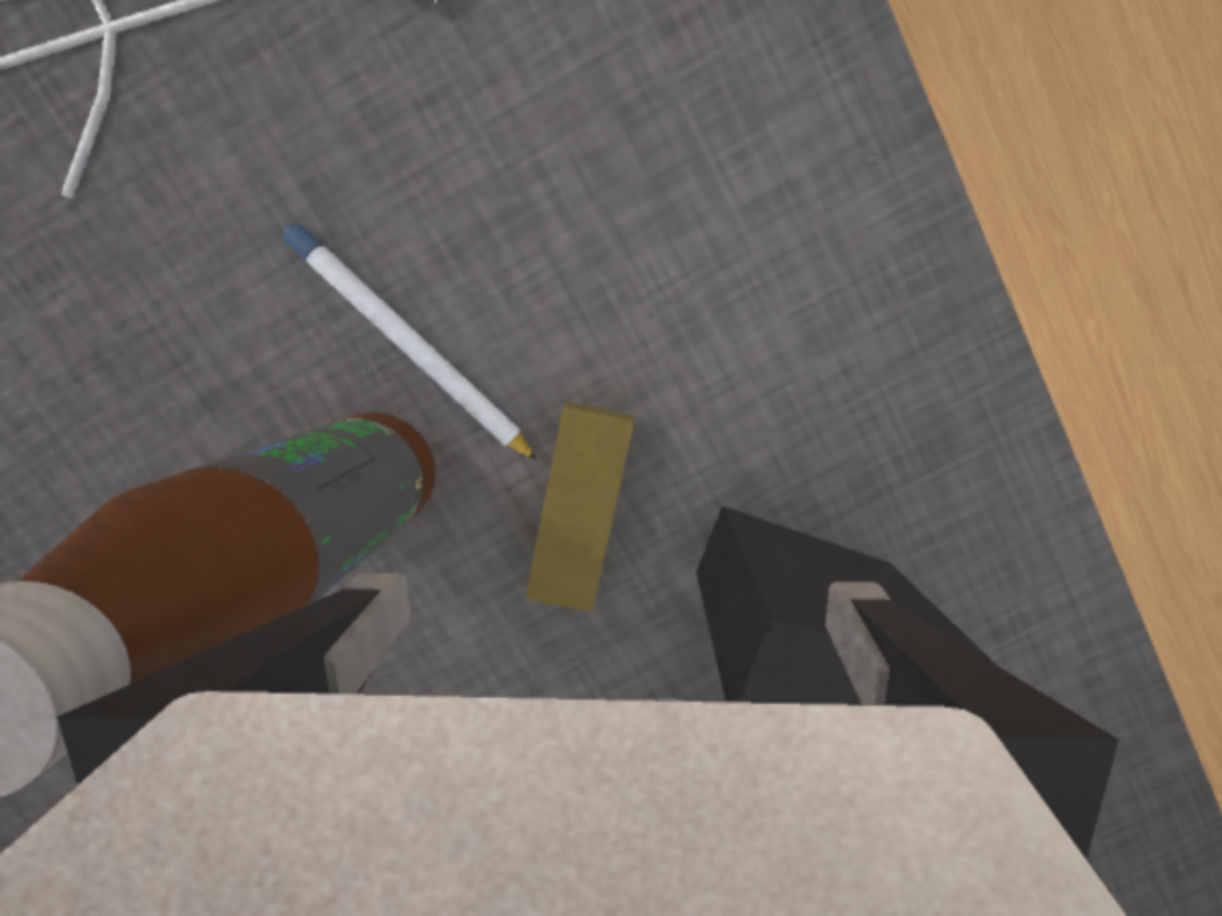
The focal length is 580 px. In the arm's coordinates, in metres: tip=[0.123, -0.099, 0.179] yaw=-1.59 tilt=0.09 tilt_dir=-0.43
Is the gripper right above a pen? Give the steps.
Pen: at (404, 337)
Going straight down, the gripper lands at: (627, 471)
Gap right in the image ≈ -0.081 m
Gap up in the image ≈ 0.051 m
Image right, in the arm's axes = (cos(yaw), sin(yaw)) = (cos(-1.59), sin(-1.59)) = (-0.019, -1.000)
Image up, in the arm's axes = (-sin(yaw), cos(yaw)) = (1.000, -0.019)
Move = gap right × image right + gap up × image up = -0.081 × (-0.019, -1.000) + 0.051 × (1.000, -0.019) = (0.053, 0.080) m
New position = tip + move = (0.123, -0.099) + (0.053, 0.080) = (0.176, -0.019) m
Distance to move = √(0.053² + 0.080²) = 0.096 m
Lined up (within 0.02 m)? 0.096 ≥ 0.02, so no
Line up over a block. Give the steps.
Block: at (580, 504)
Going straight down, the gripper lands at: (627, 471)
Gap right in the image ≈ -0.018 m
Gap up in the image ≈ -0.010 m
Image right, in the arm's axes = (cos(yaw), sin(yaw)) = (cos(-1.59), sin(-1.59)) = (-0.019, -1.000)
Image up, in the arm's axes = (-sin(yaw), cos(yaw)) = (1.000, -0.019)
Move = gap right × image right + gap up × image up = -0.018 × (-0.019, -1.000) + (-0.010) × (1.000, -0.019) = (-0.010, 0.018) m
New position = tip + move = (0.123, -0.099) + (-0.010, 0.018) = (0.113, -0.081) m
Distance to move = √((-0.010)² + 0.018²) = 0.021 m
Already lined up (within 0.02 m)? 0.021 ≥ 0.02, so no
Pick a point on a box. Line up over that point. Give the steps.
Box: at (786, 611)
Going straight down, the gripper lands at: (627, 471)
Gap right in the image ≈ 0.043 m
Gap up in the image ≈ -0.016 m
Image right, in the arm's axes = (cos(yaw), sin(yaw)) = (cos(-1.59), sin(-1.59)) = (-0.019, -1.000)
Image up, in the arm's axes = (-sin(yaw), cos(yaw)) = (1.000, -0.019)
Move = gap right × image right + gap up × image up = 0.043 × (-0.019, -1.000) + (-0.016) × (1.000, -0.019) = (-0.017, -0.043) m
New position = tip + move = (0.123, -0.099) + (-0.017, -0.043) = (0.106, -0.142) m
Distance to move = √((-0.017)² + (-0.043)²) = 0.046 m
Already lined up (within 0.02 m)? 0.046 ≥ 0.02, so no
